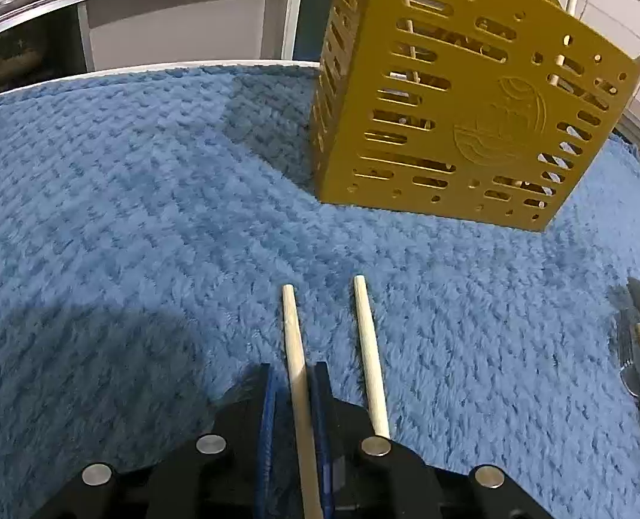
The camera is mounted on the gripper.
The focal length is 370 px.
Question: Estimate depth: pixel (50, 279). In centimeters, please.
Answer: I'd estimate 12.6 cm.

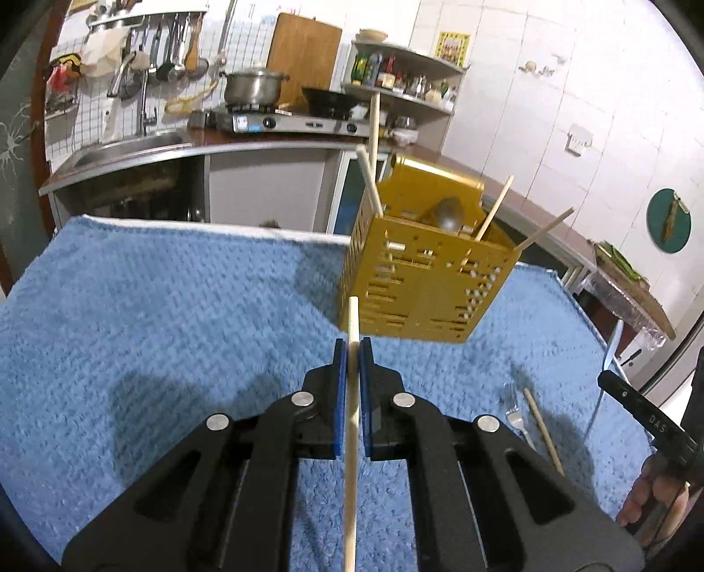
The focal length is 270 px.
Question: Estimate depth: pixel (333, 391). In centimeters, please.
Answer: I'd estimate 8.6 cm.

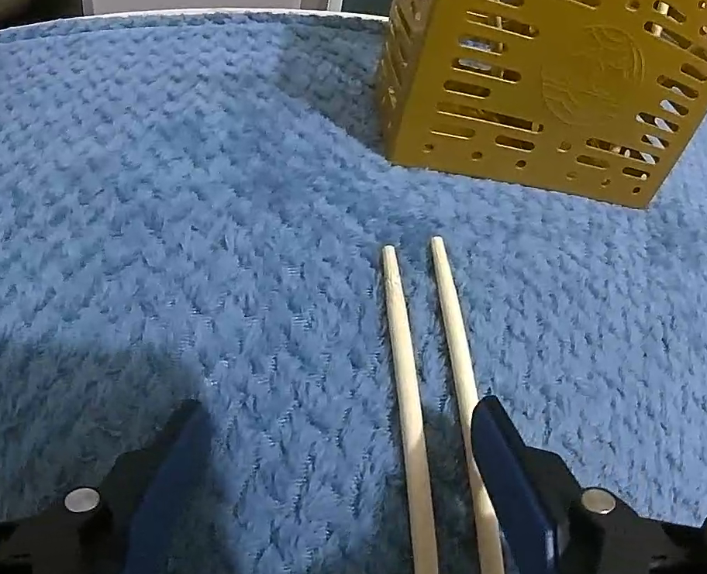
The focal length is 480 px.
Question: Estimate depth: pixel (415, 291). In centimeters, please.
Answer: I'd estimate 16.1 cm.

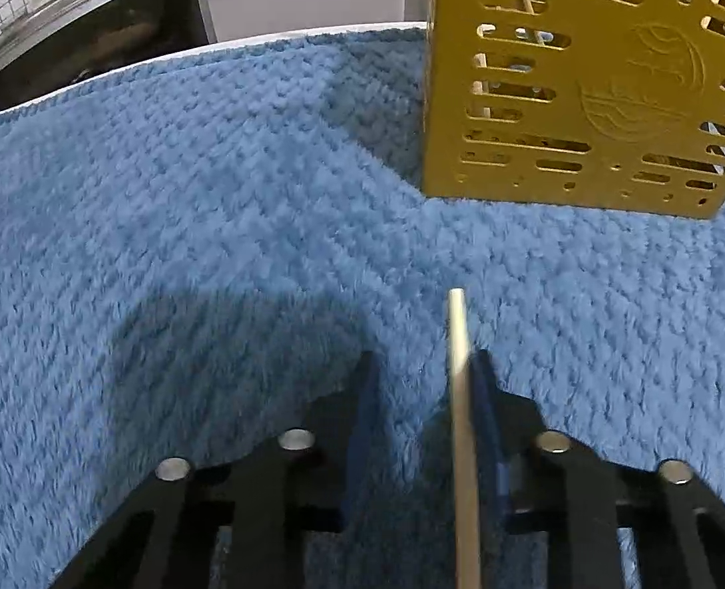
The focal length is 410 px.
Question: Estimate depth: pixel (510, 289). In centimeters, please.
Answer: I'd estimate 13.8 cm.

